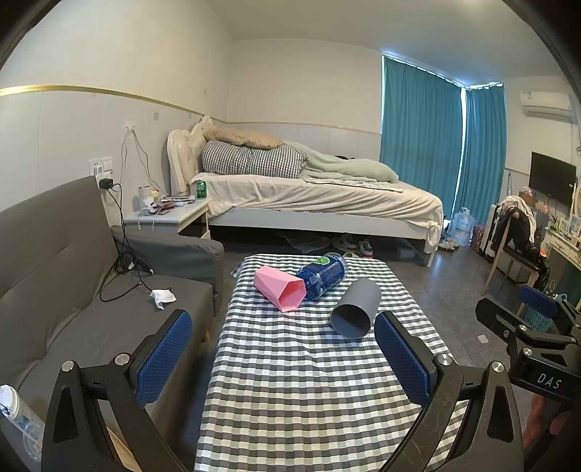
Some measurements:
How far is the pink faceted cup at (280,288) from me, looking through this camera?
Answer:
Roughly 38.8cm.
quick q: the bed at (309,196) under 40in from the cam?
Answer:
No.
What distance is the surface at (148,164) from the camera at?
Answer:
Roughly 119.1cm.
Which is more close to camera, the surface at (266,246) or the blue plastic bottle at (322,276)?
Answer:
The blue plastic bottle at (322,276).
